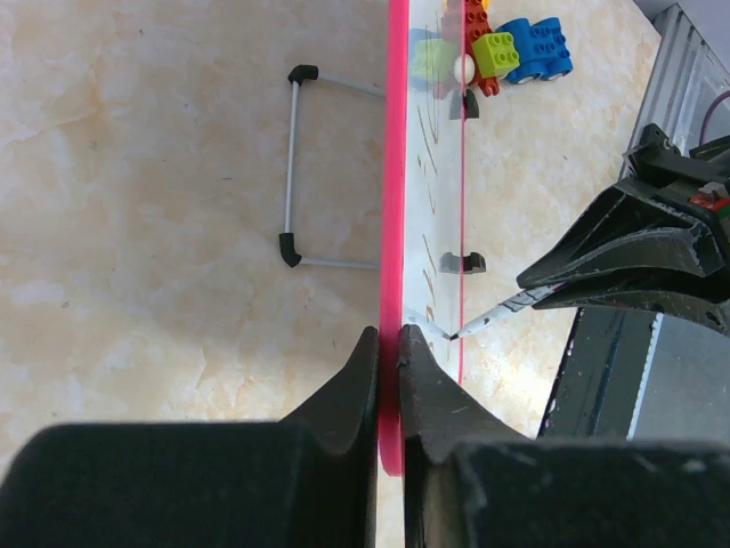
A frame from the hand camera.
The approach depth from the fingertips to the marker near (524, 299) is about 9.9 cm.
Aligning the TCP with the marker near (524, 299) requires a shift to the right.
